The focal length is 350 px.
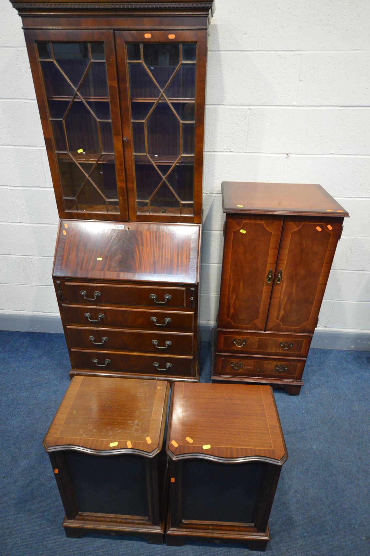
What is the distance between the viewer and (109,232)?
2007 millimetres

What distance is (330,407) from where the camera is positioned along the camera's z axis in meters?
2.23

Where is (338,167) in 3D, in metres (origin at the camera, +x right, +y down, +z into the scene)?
(0.94, -0.68, 2.11)

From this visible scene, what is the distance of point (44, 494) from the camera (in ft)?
5.77

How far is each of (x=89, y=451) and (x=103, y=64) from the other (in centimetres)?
172

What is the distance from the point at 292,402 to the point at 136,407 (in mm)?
1216

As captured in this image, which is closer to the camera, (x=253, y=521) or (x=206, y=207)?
(x=253, y=521)

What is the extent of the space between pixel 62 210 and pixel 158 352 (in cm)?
104

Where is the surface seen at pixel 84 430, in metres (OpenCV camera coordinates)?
(-0.41, 0.62, 1.40)

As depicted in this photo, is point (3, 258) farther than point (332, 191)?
Yes

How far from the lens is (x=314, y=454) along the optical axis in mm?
1956

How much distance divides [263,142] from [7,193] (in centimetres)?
172

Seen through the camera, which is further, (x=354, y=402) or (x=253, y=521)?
(x=354, y=402)

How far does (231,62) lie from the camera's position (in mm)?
1894

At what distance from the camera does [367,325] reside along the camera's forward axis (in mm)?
2635

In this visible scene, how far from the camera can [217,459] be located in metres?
1.33

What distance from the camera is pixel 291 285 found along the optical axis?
1.96 m

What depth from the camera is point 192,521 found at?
153 cm

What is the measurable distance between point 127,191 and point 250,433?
1.36 m

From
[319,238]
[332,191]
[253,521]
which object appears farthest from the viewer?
[332,191]

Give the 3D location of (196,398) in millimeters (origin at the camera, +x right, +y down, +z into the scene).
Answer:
(52, 545, 1567)

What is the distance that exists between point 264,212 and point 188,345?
926mm

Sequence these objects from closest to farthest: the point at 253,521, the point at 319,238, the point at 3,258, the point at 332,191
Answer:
the point at 253,521 → the point at 319,238 → the point at 332,191 → the point at 3,258
